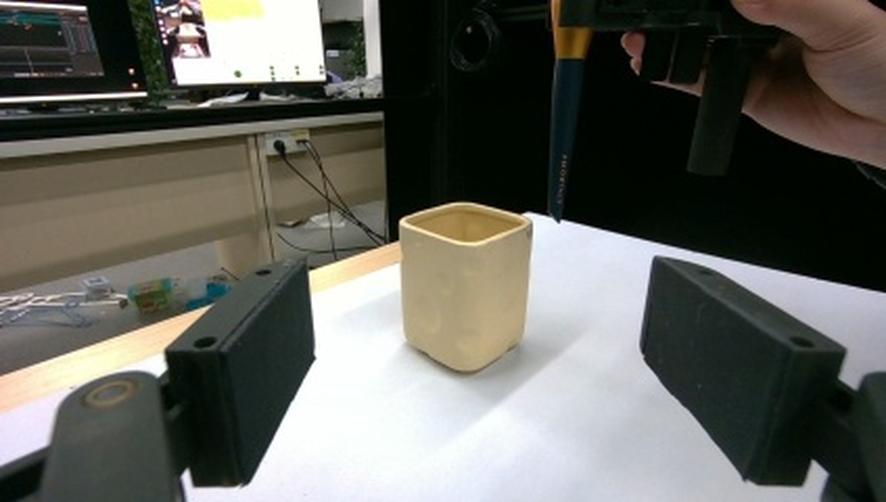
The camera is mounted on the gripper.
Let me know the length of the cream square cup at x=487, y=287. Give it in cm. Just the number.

13.7

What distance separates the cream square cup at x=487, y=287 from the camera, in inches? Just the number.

12.3

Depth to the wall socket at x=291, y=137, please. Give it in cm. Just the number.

152.8

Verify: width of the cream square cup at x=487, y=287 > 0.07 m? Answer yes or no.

yes

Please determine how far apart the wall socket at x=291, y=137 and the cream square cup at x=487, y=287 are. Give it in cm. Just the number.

139.1

